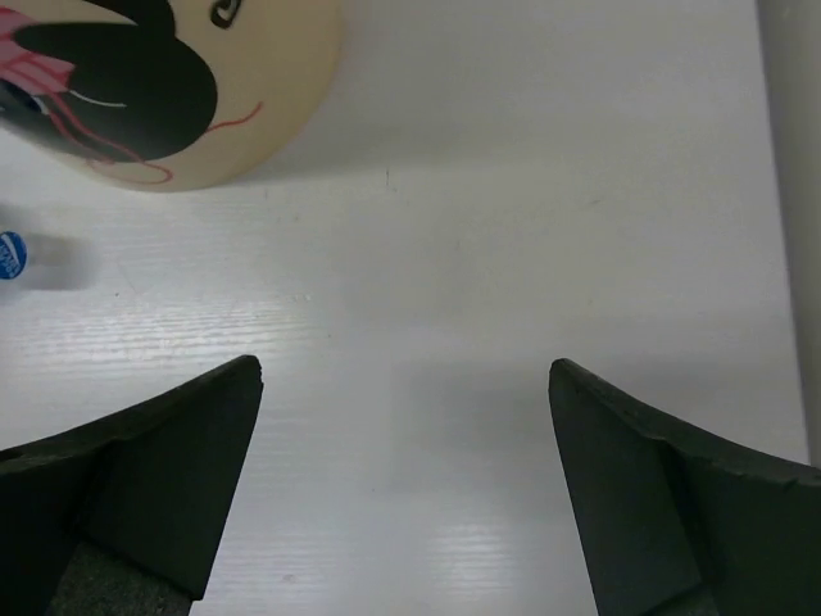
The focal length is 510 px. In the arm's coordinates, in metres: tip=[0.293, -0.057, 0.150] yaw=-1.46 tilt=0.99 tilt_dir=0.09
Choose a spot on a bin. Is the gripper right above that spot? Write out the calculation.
Bin: pixel (168, 90)
Going straight down, the gripper lands at: (405, 366)
Offset right in the image ≈ -0.092 m
Offset up in the image ≈ 0.106 m
Image right, in the arm's axes = (cos(yaw), sin(yaw)) = (cos(-1.46), sin(-1.46)) = (0.111, -0.994)
Image up, in the arm's axes = (-sin(yaw), cos(yaw)) = (0.994, 0.111)
Move = offset right · image right + offset up · image up = -0.092 · (0.111, -0.994) + 0.106 · (0.994, 0.111) = (0.095, 0.103) m
New position = tip + move = (0.293, -0.057) + (0.095, 0.103) = (0.388, 0.046) m
Distance to move = √(0.095² + 0.103²) = 0.140 m
Lined up (within 0.02 m)? 0.140 ≥ 0.02, so no
